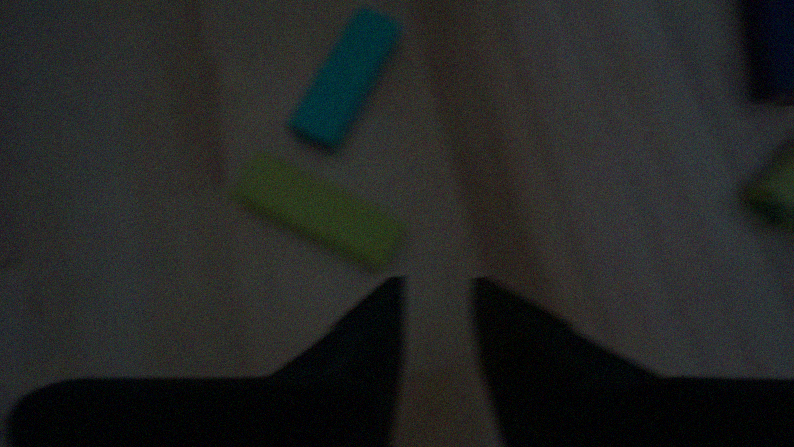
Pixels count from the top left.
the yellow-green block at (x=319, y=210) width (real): 2.5 centimetres.
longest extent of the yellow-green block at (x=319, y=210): 7.8 centimetres.
